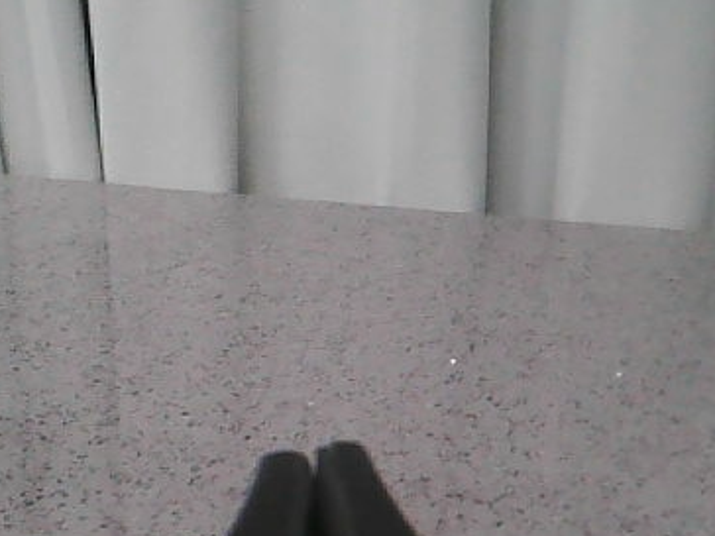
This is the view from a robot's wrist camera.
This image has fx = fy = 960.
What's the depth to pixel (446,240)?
Roughly 23.0 inches from the viewpoint.

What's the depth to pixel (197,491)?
Roughly 13.6 inches from the viewpoint.

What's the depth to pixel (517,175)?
Roughly 25.0 inches from the viewpoint.

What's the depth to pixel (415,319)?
Roughly 19.1 inches from the viewpoint.

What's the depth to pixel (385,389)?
Roughly 16.5 inches from the viewpoint.

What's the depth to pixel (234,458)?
Roughly 14.5 inches from the viewpoint.

